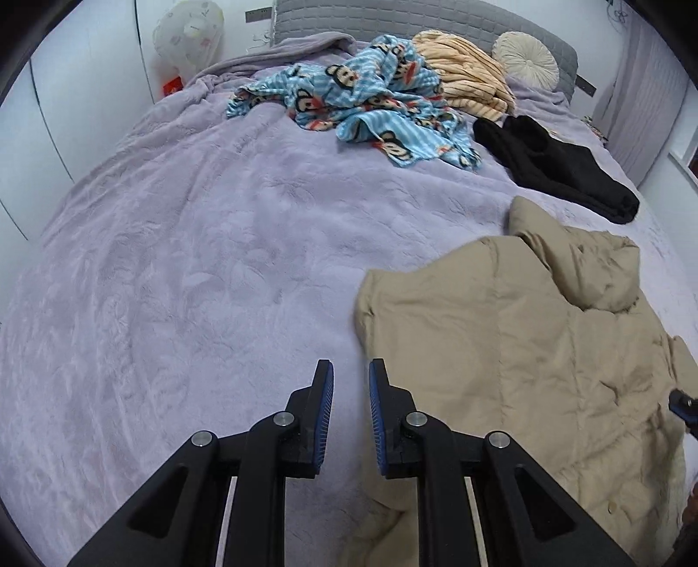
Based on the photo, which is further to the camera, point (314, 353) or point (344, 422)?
point (314, 353)

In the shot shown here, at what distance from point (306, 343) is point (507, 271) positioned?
185 mm

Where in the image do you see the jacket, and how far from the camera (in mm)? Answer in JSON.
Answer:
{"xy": [523, 349], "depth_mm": 172}

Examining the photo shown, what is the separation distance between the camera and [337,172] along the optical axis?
0.981ft

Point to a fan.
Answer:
(189, 34)

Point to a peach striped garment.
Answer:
(467, 73)

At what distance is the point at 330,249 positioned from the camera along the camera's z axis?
0.255 m

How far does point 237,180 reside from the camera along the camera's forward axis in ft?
1.034

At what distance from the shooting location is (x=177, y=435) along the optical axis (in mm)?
152

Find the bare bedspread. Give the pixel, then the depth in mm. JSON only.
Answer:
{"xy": [196, 261], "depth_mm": 240}

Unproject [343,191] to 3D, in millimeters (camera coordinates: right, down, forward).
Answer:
(-8, -124, 291)

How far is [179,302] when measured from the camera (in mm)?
213

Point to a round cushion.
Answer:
(526, 60)

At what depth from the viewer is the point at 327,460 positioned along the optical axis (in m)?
0.160

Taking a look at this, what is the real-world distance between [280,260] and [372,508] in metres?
0.223

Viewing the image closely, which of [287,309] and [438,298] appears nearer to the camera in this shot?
[438,298]

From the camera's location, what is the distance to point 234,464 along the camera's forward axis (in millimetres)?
62

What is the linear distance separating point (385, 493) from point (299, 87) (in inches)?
20.99

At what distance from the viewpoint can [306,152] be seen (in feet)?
1.091

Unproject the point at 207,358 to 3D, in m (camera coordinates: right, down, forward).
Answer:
(-0.115, 0.048, 0.190)

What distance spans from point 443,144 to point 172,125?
1.680 feet

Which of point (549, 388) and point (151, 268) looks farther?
point (151, 268)

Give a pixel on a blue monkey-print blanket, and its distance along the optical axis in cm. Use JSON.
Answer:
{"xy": [361, 104], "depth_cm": 38.3}
